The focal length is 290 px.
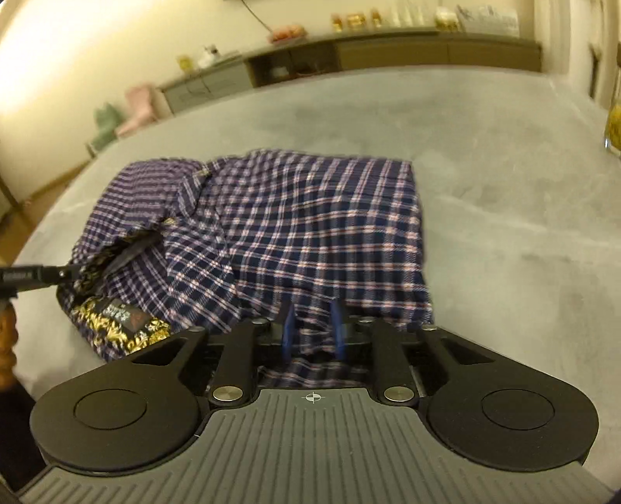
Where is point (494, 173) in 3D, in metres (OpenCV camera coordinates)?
(0.176, -0.079, 0.244)

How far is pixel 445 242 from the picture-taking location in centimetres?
20.5

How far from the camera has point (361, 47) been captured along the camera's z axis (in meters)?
1.120

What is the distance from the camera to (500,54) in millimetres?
954

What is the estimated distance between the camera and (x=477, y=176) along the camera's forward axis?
0.805 feet

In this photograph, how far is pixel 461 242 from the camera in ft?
0.666

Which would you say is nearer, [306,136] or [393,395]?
[393,395]

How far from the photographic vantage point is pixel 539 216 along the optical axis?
0.201m

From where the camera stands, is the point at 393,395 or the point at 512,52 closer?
the point at 393,395

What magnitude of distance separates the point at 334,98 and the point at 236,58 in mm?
1343

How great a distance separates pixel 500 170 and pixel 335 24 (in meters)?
1.582

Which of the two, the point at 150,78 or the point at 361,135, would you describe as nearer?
the point at 361,135

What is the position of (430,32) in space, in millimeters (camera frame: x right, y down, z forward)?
(554, -1081, 1043)

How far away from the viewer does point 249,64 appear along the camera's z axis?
1268mm

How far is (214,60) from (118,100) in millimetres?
1056

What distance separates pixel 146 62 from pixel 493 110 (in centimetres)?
221.8

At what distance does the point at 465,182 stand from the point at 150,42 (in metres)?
2.213

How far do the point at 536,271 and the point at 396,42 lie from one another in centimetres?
136.1

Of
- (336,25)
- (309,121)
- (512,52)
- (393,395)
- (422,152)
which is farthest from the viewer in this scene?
(336,25)

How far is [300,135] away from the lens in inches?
14.73

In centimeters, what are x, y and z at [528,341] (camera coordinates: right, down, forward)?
(13.4, 5.7, 14.3)

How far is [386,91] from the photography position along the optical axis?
431 mm

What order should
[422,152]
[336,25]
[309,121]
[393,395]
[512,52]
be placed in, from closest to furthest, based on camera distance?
[393,395], [422,152], [309,121], [512,52], [336,25]
